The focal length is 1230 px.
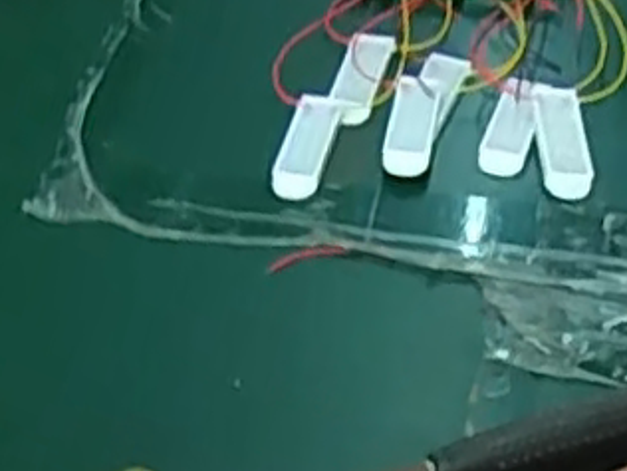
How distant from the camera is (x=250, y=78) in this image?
1.894 ft

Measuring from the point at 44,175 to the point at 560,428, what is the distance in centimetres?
25.7

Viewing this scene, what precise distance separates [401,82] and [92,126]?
0.461 ft

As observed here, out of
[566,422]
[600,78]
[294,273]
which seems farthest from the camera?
[600,78]

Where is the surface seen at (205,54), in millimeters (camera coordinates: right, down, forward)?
(-53, -89, 608)

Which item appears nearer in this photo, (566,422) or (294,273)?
(566,422)

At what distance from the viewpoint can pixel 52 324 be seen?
48.9 centimetres

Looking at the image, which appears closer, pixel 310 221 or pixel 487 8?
pixel 310 221

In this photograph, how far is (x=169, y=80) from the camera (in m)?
0.584

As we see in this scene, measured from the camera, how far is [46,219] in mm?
523

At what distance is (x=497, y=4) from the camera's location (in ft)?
1.973

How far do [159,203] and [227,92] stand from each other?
0.080m

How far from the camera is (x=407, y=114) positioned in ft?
1.756

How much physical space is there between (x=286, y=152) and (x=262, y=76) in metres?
0.058

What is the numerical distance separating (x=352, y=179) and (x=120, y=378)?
13.2 cm

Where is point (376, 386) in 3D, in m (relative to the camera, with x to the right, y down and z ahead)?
(0.023, 0.056, 0.453)

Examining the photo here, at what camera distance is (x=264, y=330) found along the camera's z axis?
47.3 centimetres

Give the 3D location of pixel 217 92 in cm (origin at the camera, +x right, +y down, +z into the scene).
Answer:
(-4.5, -6.7, 57.7)

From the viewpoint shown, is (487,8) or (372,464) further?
(487,8)

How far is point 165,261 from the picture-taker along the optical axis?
1.643 ft

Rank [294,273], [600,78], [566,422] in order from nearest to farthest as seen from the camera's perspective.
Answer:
[566,422]
[294,273]
[600,78]

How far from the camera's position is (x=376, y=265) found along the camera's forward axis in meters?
0.490

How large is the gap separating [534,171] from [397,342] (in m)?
0.106
